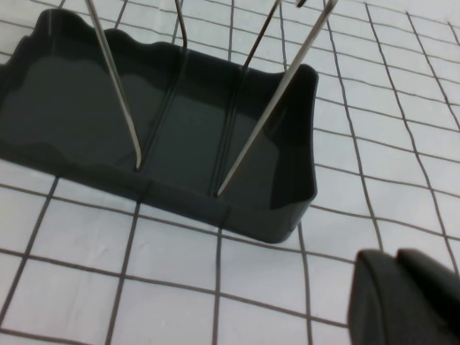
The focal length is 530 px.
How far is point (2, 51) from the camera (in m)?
0.387
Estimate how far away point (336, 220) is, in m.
0.340
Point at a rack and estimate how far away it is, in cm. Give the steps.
Location: (73, 96)
Edge pixels: (21, 41), (315, 83)
Apparent size = √((315 − 21)² + (83 − 41)²) = 297 px
Actual size ≈ 21.4 cm
Depth = focal length × actual size / apparent size = 530 × 21.4 / 297 = 38.2 cm
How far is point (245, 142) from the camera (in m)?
0.373
